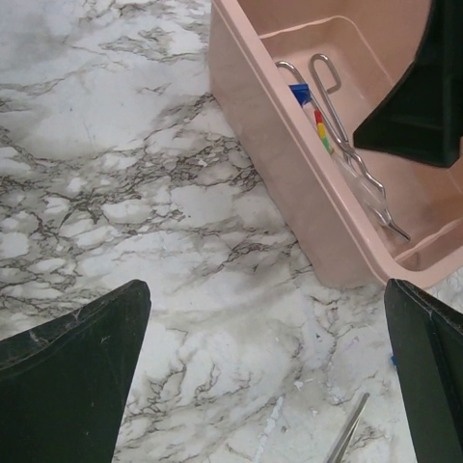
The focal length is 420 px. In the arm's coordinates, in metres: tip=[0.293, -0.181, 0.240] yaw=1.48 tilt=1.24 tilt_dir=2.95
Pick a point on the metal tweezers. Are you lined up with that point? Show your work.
Metal tweezers: pixel (335, 127)
Where the gripper would land if lowered vertically: (199, 346)
Offset right in the picture ≈ 0.128 m
Offset up in the picture ≈ 0.235 m
Picture right, in the arm's axes = (cos(yaw), sin(yaw)) = (cos(1.48), sin(1.48)) = (0.091, 0.996)
Picture up, in the arm's axes = (-sin(yaw), cos(yaw)) = (-0.996, 0.091)
Move = offset right × picture right + offset up × picture up = 0.128 × (0.091, 0.996) + 0.235 × (-0.996, 0.091) = (-0.222, 0.149) m
Goal = tip + move = (0.293, -0.181) + (-0.222, 0.149) = (0.071, -0.032) m
Length of the move = √((-0.222)² + 0.149²) = 0.267 m
Lined up (within 0.02 m)? 0.267 ≥ 0.02, so no
